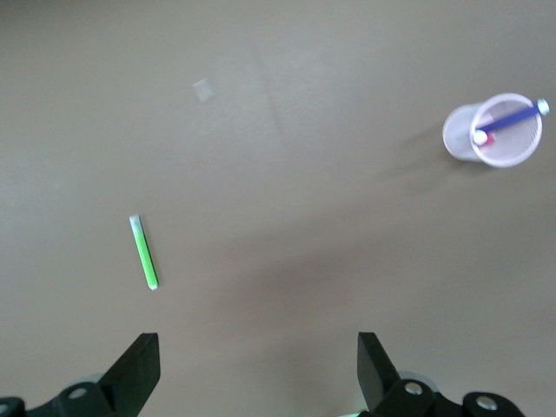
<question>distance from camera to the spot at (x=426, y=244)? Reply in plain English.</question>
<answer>Roughly 563 millimetres from the viewpoint.</answer>
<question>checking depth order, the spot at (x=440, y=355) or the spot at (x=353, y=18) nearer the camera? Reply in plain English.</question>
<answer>Looks like the spot at (x=353, y=18).</answer>
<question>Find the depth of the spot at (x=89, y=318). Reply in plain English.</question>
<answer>That's 621 millimetres.</answer>
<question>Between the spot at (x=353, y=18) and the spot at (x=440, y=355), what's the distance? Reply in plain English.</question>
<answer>roughly 586 millimetres</answer>
